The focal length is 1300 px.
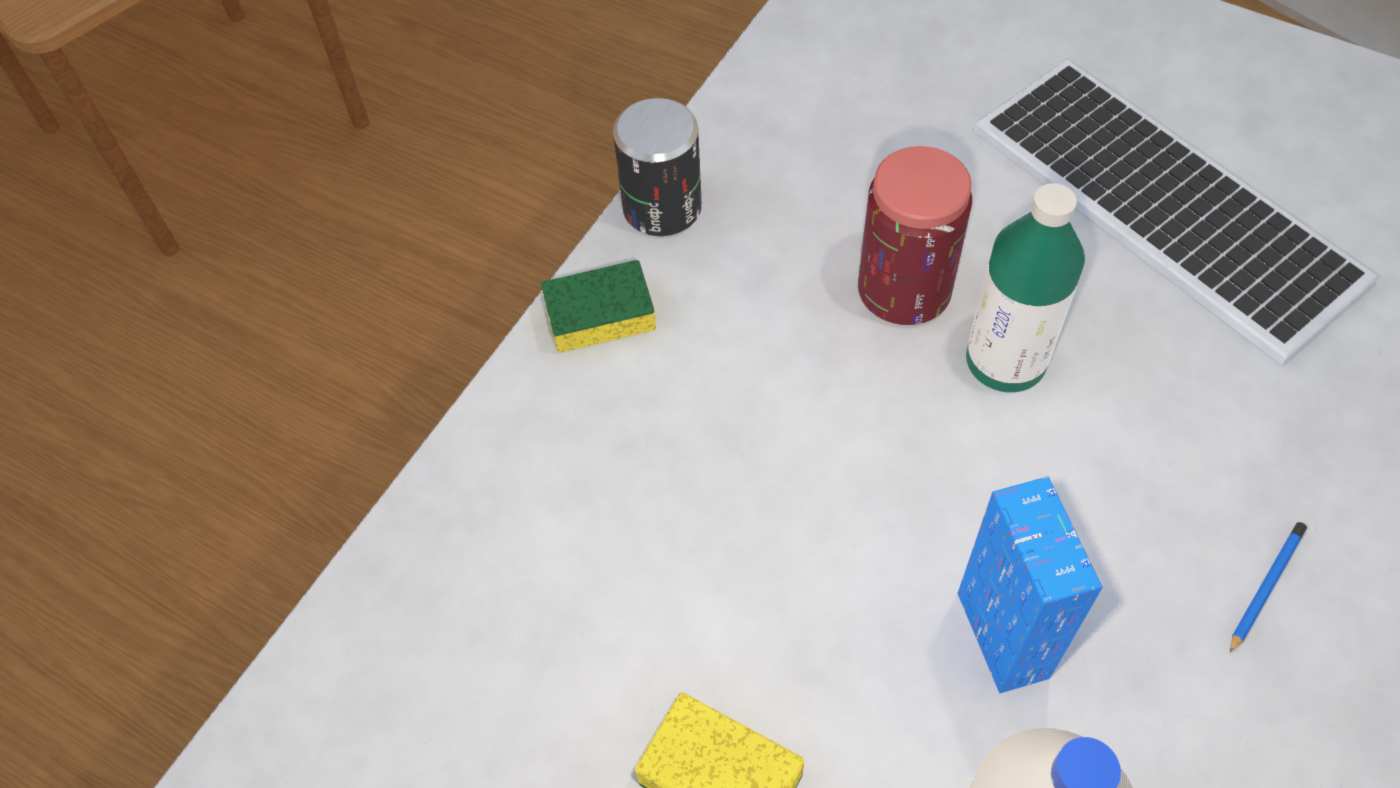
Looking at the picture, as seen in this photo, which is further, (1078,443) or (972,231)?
(972,231)

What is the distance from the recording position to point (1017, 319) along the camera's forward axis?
100.9 centimetres

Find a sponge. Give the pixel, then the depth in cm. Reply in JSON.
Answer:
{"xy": [713, 753], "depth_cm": 90.5}

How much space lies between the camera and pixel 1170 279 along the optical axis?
3.768 ft

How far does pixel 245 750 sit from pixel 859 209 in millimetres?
697

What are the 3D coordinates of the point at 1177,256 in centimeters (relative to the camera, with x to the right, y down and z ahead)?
(42.2, -12.1, 114.4)

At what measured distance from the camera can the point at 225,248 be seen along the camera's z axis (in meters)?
2.076

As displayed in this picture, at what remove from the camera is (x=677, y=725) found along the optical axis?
916 mm

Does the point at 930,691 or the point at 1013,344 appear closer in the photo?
the point at 930,691

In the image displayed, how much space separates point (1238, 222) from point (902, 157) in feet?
1.131

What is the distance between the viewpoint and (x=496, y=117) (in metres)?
2.209

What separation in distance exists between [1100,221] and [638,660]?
1.904ft

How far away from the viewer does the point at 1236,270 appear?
1.138 m

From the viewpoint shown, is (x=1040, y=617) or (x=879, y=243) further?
(x=879, y=243)

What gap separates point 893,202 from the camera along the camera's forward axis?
1.019 meters

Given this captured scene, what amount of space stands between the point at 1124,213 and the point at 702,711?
600 mm

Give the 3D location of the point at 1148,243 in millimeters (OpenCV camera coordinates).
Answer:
(401, -134, 1157)

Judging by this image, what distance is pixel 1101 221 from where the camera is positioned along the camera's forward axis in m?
1.177
